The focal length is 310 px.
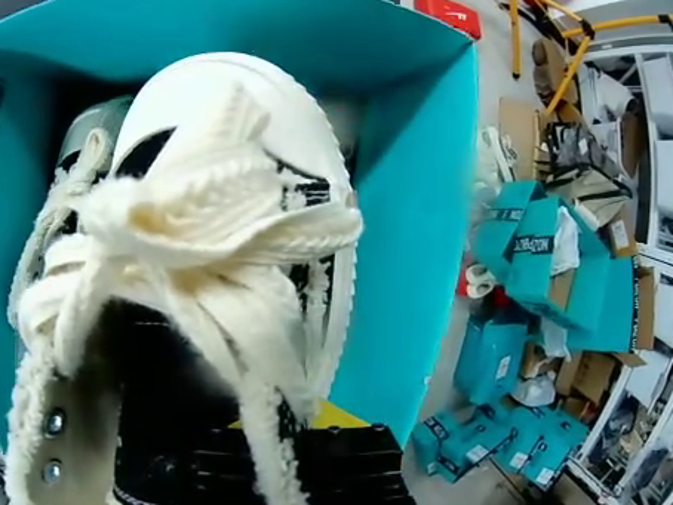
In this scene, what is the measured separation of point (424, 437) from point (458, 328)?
0.59 m

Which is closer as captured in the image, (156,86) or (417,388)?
(156,86)

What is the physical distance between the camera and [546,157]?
46.21 inches

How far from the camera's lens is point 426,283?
17.3 cm

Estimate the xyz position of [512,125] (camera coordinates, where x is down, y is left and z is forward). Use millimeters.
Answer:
(-603, -817, 1196)

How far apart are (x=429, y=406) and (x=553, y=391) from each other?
733 millimetres

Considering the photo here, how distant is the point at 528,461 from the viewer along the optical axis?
1.10m

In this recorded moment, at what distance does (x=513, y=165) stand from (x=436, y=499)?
6.917ft

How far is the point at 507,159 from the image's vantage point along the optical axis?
3.878 ft

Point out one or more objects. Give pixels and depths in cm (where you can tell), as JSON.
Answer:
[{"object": "shoe", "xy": [197, 230]}, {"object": "shoebox", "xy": [418, 230], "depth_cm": 18.3}]

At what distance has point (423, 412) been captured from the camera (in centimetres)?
135.2

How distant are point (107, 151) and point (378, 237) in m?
0.19

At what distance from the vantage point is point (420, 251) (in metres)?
0.18

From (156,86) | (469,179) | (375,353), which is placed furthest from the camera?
(375,353)

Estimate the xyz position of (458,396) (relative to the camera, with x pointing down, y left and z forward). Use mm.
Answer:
(707, -642, 1388)

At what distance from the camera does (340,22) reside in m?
0.13

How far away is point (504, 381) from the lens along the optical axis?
1217 millimetres

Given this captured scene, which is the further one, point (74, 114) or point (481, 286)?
point (481, 286)
